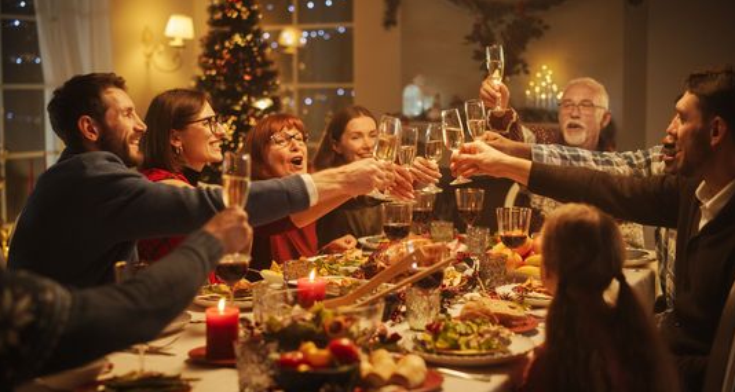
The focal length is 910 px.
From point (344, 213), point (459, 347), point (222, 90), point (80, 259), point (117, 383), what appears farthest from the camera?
point (222, 90)

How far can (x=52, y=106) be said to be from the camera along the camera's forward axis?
262cm

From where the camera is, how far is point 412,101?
7.43m

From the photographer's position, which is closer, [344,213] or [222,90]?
[344,213]

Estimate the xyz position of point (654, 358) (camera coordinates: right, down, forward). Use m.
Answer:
(0.61, 0.34, 1.93)

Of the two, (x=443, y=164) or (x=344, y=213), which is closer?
(x=344, y=213)

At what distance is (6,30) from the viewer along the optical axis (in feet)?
19.1

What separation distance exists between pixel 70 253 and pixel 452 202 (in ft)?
11.9

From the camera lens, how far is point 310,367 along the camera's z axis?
1658 mm

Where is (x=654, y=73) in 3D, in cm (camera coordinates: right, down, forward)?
(214, -91, 678)

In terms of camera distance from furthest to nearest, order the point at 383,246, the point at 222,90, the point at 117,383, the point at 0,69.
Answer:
the point at 222,90 → the point at 0,69 → the point at 383,246 → the point at 117,383

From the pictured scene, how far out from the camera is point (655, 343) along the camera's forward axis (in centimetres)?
194

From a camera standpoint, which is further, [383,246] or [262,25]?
[262,25]

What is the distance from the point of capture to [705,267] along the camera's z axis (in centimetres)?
249

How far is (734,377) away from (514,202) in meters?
2.68

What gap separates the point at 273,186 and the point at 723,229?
124cm

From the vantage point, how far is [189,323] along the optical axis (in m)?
2.37

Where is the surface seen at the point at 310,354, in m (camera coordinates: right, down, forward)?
(-0.10, 0.29, 1.67)

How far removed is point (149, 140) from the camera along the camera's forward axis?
3.27 m

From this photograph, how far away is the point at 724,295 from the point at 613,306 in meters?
0.66

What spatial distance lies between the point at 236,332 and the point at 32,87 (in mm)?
4577

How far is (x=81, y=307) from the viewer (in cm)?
137

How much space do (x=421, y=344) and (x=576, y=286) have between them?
36 centimetres
